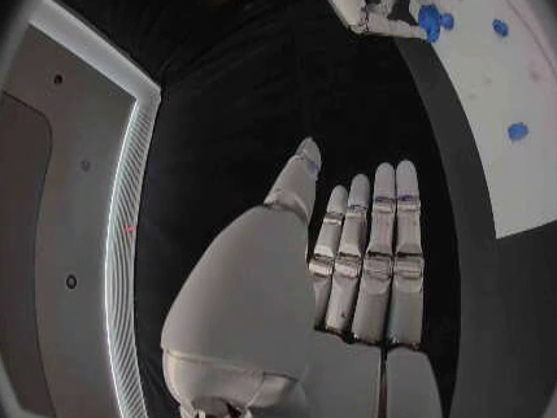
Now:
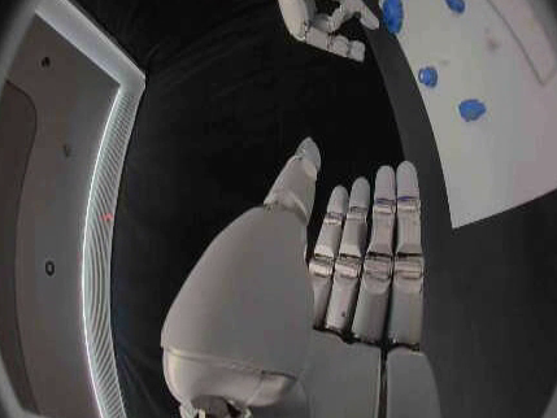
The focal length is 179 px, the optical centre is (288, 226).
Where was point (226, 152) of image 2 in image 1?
[248, 161]
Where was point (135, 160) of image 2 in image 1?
[154, 172]
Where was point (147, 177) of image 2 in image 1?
[167, 188]
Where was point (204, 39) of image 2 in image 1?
[217, 49]
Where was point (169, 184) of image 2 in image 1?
[191, 196]
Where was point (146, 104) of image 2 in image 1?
[162, 117]
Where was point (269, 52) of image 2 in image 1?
[284, 58]
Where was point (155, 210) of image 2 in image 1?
[177, 222]
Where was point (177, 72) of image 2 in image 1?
[192, 83]
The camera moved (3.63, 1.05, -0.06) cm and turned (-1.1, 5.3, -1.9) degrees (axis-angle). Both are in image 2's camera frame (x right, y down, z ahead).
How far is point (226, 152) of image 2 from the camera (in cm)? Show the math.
In image 1: (248, 161)
Lens distortion: too large to triangulate
Depth ~ 73.4 cm
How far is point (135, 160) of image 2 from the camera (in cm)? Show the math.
In image 1: (154, 172)
Lens distortion: too large to triangulate
Depth ~ 88.0 cm
